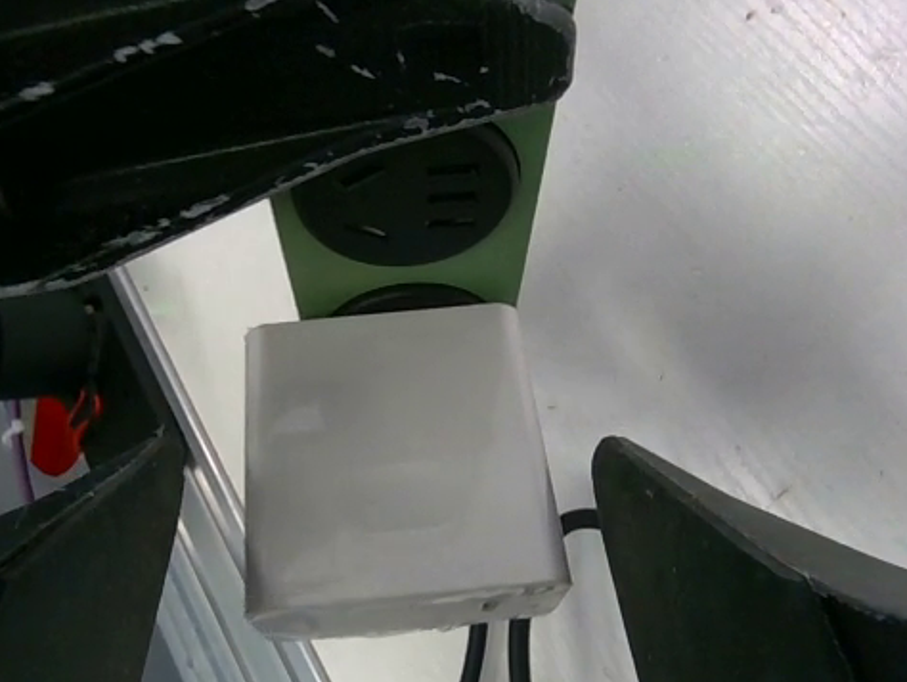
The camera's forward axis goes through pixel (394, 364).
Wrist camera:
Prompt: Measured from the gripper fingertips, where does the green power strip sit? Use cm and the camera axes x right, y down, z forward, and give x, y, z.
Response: (-1.1, -3.3, -1.3)

